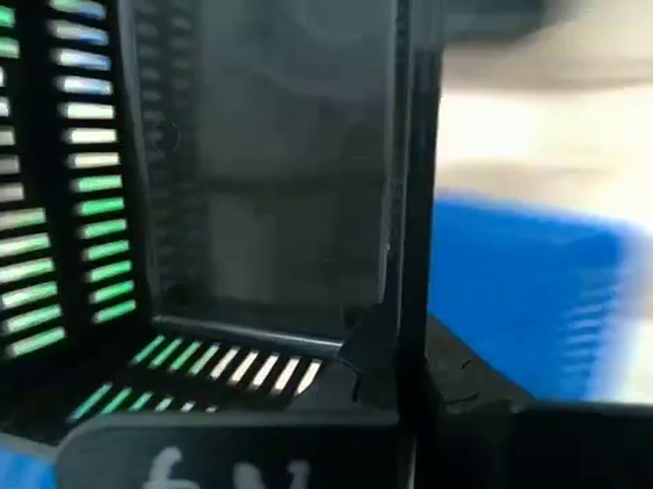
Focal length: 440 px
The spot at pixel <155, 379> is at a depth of 164 millimeters.
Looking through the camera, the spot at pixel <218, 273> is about 192 millimeters away.
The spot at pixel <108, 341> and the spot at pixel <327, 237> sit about 99 millimeters from each other.
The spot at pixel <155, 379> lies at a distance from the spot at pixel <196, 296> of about 43 millimeters.
